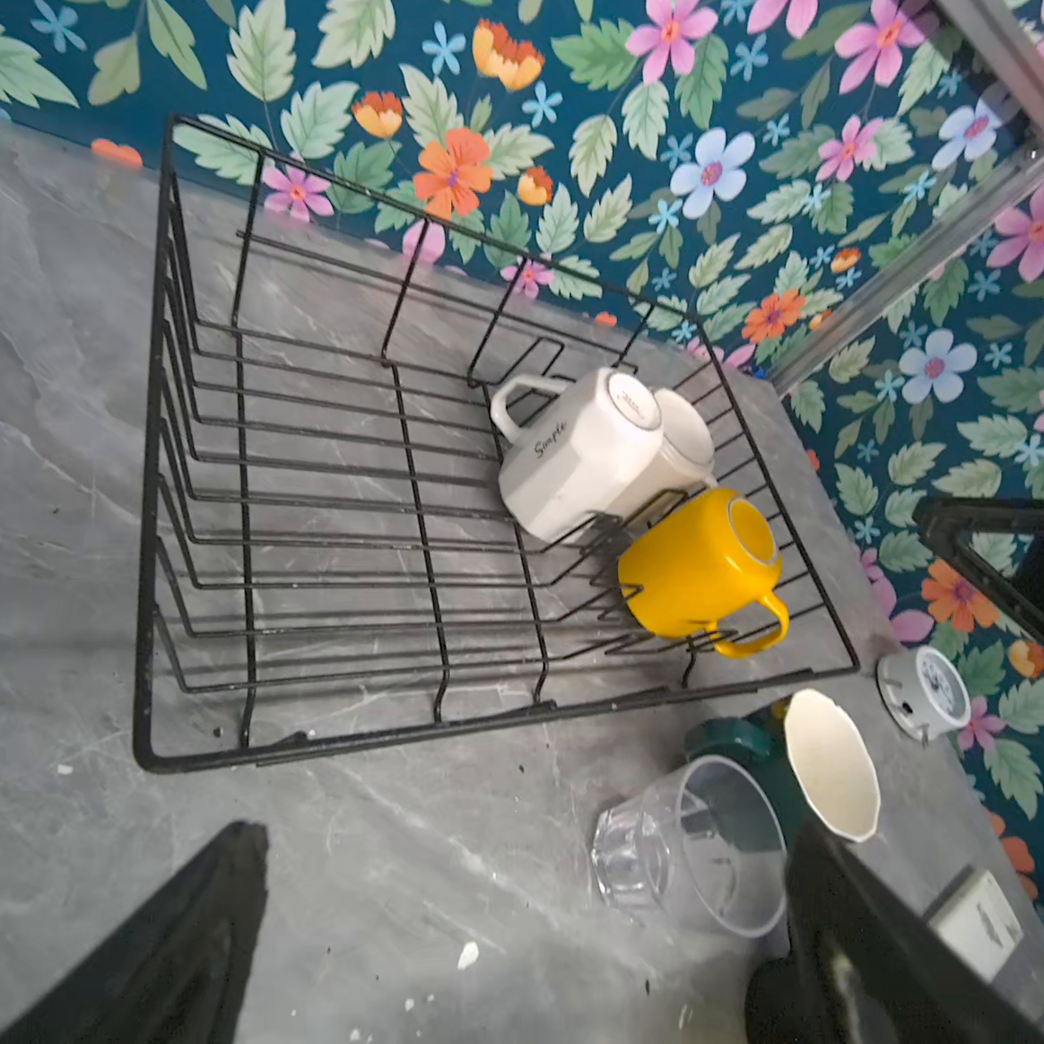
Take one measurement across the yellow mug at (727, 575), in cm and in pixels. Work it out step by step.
Actual span ≈ 11.0 cm
Edges: (642, 624), (777, 547)
Span in the image = √((777 - 642)² + (624 - 547)²) = 155 px
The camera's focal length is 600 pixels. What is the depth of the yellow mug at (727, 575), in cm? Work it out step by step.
Depth = focal length · actual span / span in the image = 600 · 11.0 / 155 = 42.6 cm
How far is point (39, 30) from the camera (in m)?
0.400
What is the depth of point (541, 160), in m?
0.566
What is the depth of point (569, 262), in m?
0.669
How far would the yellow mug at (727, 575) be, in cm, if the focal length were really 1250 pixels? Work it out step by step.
Depth = focal length · actual span / span in the image = 1250 · 11.0 / 155 = 88.7 cm
